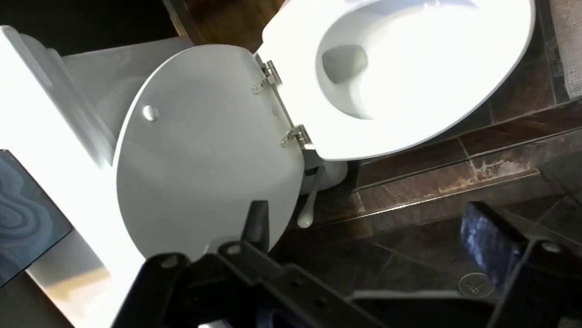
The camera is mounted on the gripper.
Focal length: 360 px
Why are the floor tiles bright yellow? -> They aren't; they're dark brown and grey.
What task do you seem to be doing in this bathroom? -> Possibly opening or closing the toilet lid
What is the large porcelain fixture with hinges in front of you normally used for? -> Using the bathroom
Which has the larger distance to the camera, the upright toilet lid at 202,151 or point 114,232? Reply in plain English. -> Of the upright toilet lid at 202,151 and point 114,232, the more distant from the viewpoint is the upright toilet lid at 202,151.
